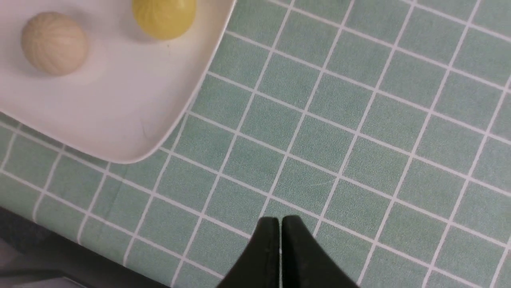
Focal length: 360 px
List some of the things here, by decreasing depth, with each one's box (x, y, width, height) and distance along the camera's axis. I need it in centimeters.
1. white plastic tray: [0, 0, 236, 163], 33.4 cm
2. beige round fruit: [21, 12, 68, 64], 30.3 cm

